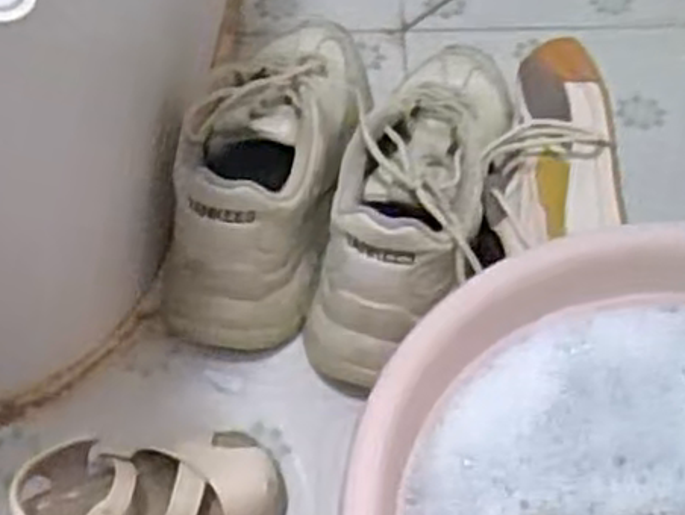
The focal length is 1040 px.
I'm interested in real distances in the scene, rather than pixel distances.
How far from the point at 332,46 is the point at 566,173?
0.215m

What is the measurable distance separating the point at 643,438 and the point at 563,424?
4.2 cm

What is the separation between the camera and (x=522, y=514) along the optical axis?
517mm

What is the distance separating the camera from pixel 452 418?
543mm

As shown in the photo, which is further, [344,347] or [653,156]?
[653,156]

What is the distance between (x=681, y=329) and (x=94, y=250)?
385 mm

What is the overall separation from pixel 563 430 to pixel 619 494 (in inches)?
1.67

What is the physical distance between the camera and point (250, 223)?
64.6cm

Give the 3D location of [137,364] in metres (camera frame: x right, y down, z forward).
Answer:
(-0.137, 0.071, 0.702)

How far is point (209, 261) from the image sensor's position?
0.655 meters

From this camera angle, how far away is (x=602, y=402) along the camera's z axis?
1.809 feet

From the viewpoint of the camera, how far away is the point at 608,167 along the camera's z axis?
2.282 feet

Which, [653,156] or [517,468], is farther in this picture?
[653,156]

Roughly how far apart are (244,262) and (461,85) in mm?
225

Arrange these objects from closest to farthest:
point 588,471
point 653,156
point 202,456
point 588,471
point 202,456
point 653,156

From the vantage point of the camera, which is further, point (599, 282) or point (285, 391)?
point (285, 391)

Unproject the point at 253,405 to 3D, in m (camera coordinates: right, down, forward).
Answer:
(-0.058, 0.096, 0.682)

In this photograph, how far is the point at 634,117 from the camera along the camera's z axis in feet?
2.756

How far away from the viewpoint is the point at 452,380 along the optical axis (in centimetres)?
55.3

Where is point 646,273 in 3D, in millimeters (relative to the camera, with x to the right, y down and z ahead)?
(171, 9, 581)

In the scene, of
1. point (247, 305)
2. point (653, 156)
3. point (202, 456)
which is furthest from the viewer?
point (653, 156)

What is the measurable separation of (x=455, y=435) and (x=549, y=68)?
1.055 feet

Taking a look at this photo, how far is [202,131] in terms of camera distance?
68.4 centimetres
